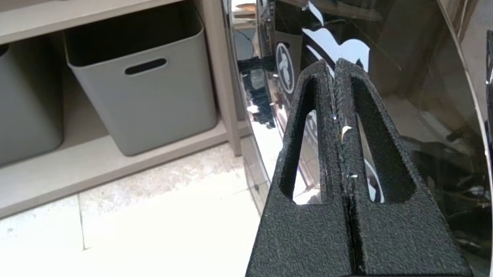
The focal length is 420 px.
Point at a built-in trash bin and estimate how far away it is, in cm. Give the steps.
Pixel: (145, 92)
Opposite edges: (87, 95), (208, 65)
Size in pixels = √((208 − 87)² + (95 − 65)²) = 125 px
Actual size ≈ 23.7 cm
Depth = focal length × actual size ÷ size in pixels = 420 × 23.7 ÷ 125 = 79.6 cm
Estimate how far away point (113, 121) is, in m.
0.877
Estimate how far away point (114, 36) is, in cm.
95.4
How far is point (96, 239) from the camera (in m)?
0.884
